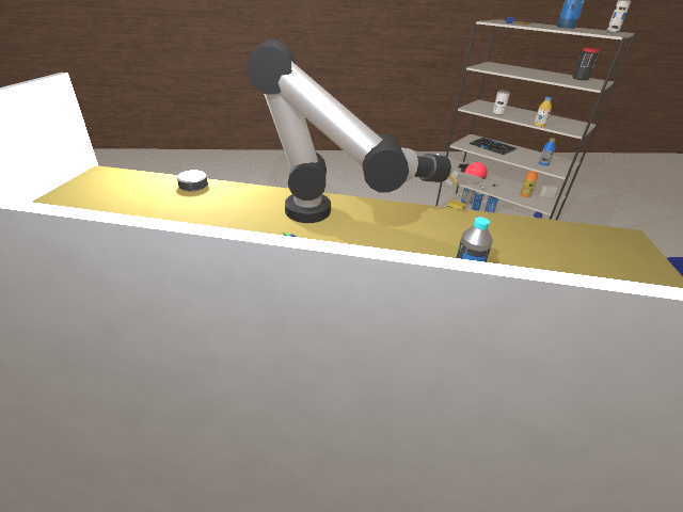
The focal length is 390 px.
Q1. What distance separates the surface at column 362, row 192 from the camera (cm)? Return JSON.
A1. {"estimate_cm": 289}

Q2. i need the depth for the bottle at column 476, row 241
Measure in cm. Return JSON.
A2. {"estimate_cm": 83}

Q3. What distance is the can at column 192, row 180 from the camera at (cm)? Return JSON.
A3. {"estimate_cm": 115}

